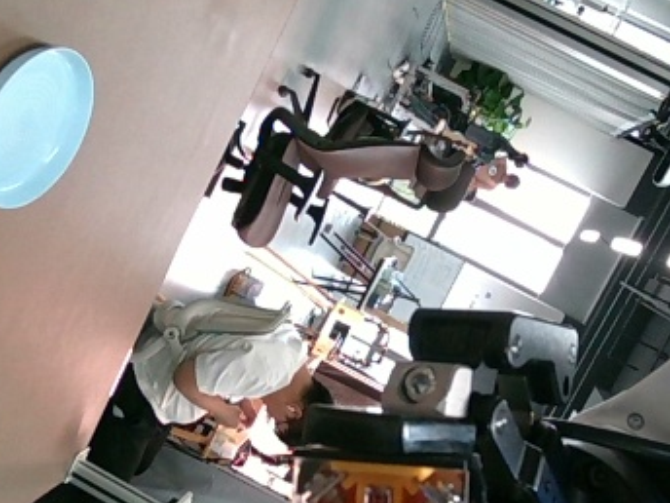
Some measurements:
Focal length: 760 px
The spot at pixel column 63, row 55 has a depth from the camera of 80.3cm.
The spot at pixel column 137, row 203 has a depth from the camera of 119.7cm.
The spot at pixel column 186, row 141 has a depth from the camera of 126.9cm.
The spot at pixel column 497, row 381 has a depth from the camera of 19.4cm.
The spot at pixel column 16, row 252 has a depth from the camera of 92.6cm.
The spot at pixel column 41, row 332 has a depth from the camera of 109.4cm.
